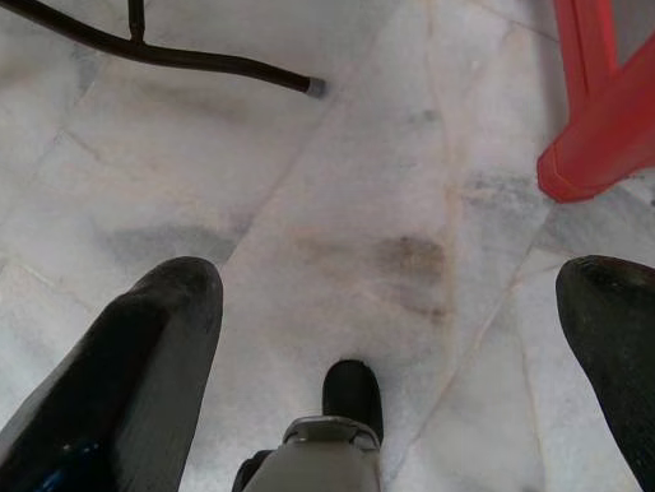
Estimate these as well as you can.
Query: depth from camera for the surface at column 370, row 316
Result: 65.4 cm
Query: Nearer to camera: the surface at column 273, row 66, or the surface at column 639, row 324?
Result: the surface at column 639, row 324
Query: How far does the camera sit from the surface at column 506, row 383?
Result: 62.7 cm
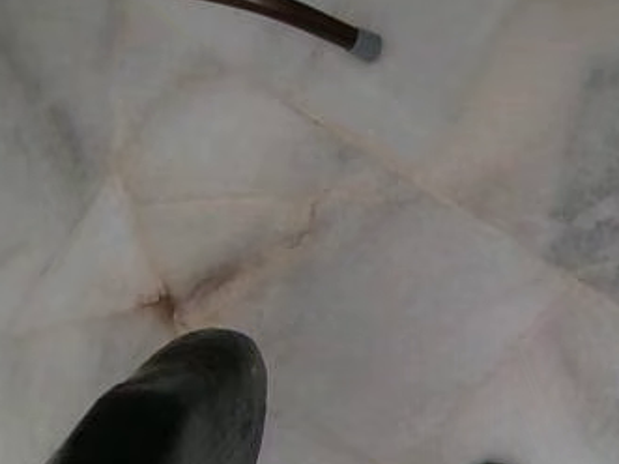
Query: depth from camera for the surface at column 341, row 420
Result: 65.7 cm
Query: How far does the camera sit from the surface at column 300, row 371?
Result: 67.7 cm
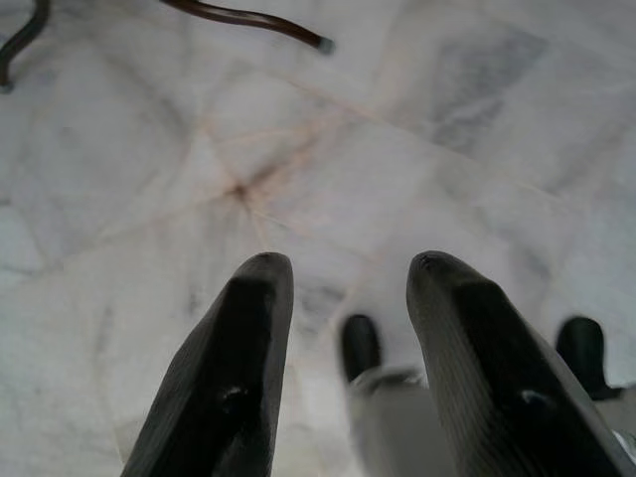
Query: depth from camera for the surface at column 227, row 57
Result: 78.3 cm
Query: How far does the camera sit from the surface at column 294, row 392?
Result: 67.8 cm
